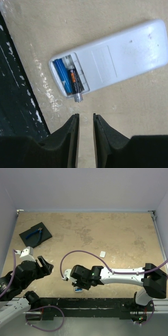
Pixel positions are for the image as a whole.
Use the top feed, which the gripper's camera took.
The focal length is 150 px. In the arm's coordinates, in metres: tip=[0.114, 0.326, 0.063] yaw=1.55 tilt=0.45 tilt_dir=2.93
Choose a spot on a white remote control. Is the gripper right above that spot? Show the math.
White remote control: pixel (126, 55)
Spot straight below the gripper: (84, 100)
Gap right in the picture ≈ 0.047 m
Gap up in the picture ≈ 0.049 m
Picture right, in the arm's axes = (cos(yaw), sin(yaw)) = (cos(1.55), sin(1.55)) = (0.021, 1.000)
Picture up, in the arm's axes = (-sin(yaw), cos(yaw)) = (-1.000, 0.021)
Move = gap right * picture right + gap up * picture up = 0.047 * (0.021, 1.000) + 0.049 * (-1.000, 0.021) = (-0.048, 0.048) m
Target = tip + move = (0.114, 0.326) + (-0.048, 0.048) = (0.066, 0.374) m
Distance to move = sqrt((-0.048)^2 + 0.048^2) = 0.068 m
Lined up (within 0.02 m)? 0.068 >= 0.02, so no
